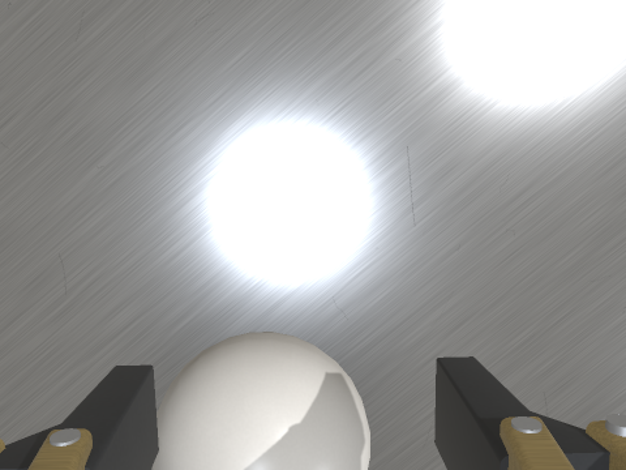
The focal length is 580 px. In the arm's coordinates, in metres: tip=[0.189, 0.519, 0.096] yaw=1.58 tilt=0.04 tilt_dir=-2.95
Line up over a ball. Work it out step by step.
Ball: at (262, 410)
Where the gripper would land: (295, 310)
Error right in the image: about -0.009 m
Error up in the image: about -0.011 m
Image right, in the arm's axes = (cos(yaw), sin(yaw)) = (cos(1.58), sin(1.58)) = (-0.009, 1.000)
Image up, in the arm's axes = (-sin(yaw), cos(yaw)) = (-1.000, -0.009)
Move = error right * image right + error up * image up = -0.009 * (-0.009, 1.000) + (-0.011) * (-1.000, -0.009) = (0.011, -0.009) m
Target = tip + move = (0.189, 0.519) + (0.011, -0.009) = (0.200, 0.510) m
Distance to move = sqrt(0.011^2 + (-0.009)^2) = 0.014 m
Lined up to begin with (within 0.02 m)? 0.014 < 0.02, so yes
